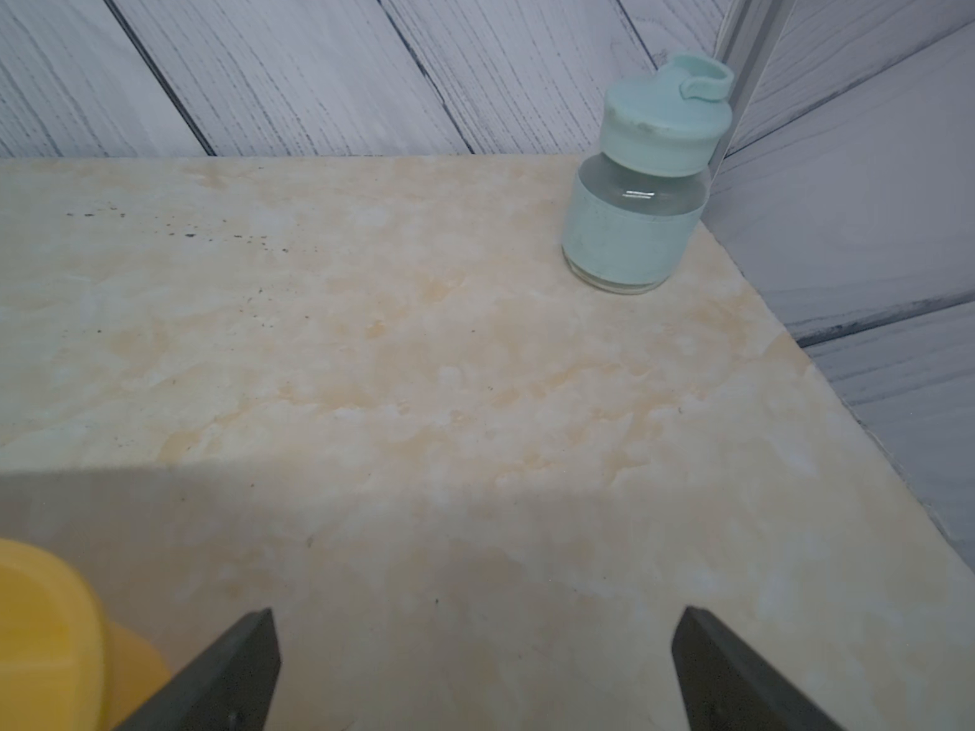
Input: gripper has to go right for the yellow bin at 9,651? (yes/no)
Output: no
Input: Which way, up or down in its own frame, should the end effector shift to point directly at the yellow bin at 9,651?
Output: down
